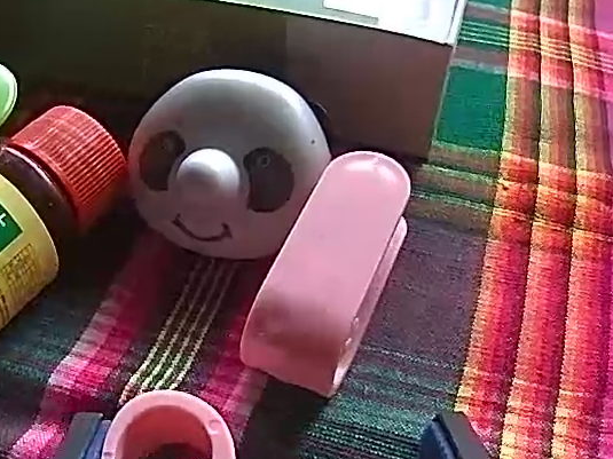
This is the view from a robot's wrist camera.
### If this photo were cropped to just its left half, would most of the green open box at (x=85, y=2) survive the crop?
yes

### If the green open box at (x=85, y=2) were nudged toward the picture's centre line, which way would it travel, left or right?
right

